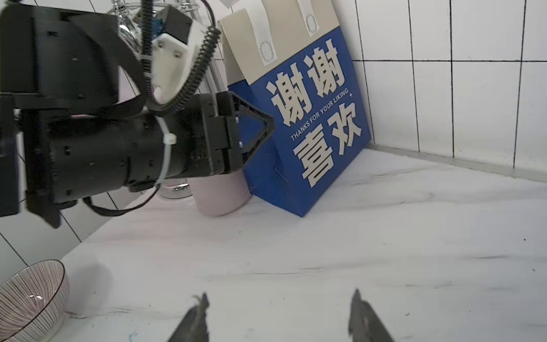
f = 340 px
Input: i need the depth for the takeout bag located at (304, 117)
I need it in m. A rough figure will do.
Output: Roughly 0.47 m from the viewpoint.
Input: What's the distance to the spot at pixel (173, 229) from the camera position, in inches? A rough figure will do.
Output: 22 in.
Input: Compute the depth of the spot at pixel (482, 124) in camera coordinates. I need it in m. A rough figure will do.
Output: The spot at pixel (482, 124) sits about 0.47 m away.
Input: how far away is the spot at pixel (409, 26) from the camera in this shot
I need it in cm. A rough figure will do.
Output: The spot at pixel (409, 26) sits about 45 cm away.
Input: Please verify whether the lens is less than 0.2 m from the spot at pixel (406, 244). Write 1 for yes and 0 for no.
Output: 0
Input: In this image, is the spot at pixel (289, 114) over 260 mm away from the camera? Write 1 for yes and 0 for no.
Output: 1
